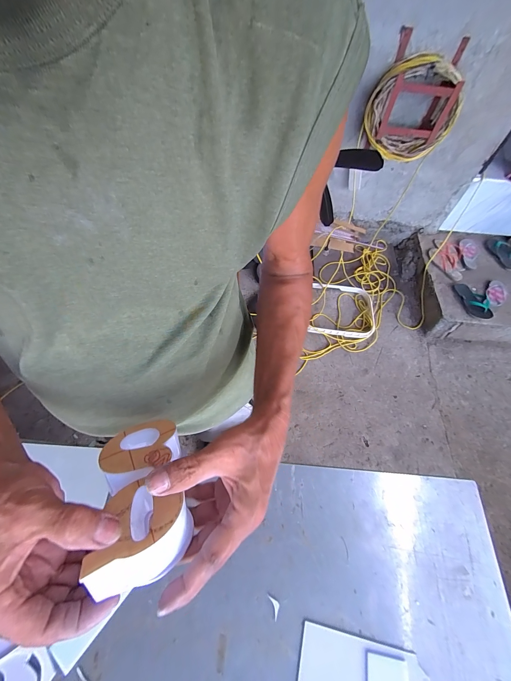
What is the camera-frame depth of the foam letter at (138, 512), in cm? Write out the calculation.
Opposite edges: (155, 421), (128, 592)
Real size parallel to the image plane ≈ 15.5 cm
Apparent size = √((155 - 128)² + (592 - 421)²) = 173 px
Focal length ≈ 270 px
Distance from the camera = focal length × real size / apparent size = 270 × 15.5 / 173 = 24.2 cm
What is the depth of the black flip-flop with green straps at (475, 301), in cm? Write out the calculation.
Opposite edges: (463, 283), (484, 319)
Real size parallel to the image plane ≈ 21.0 cm
Apparent size = √((484 - 463)² + (319 - 283)²) = 42 px
Distance from the camera = focal length × real size / apparent size = 270 × 21.0 / 42 = 135.0 cm
